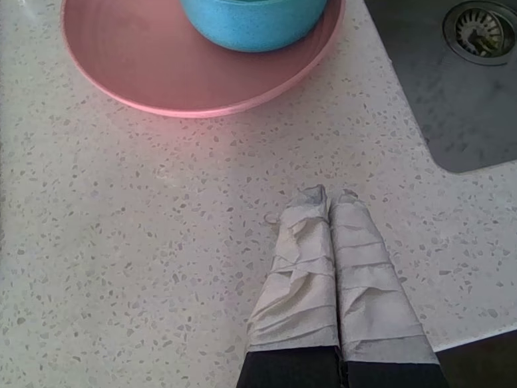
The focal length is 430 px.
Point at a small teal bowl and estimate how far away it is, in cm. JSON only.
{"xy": [252, 14], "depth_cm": 26.6}
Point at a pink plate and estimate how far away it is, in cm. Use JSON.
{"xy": [143, 55], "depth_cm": 31.3}
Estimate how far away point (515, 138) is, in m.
0.29
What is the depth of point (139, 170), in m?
0.29
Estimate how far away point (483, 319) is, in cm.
24.9
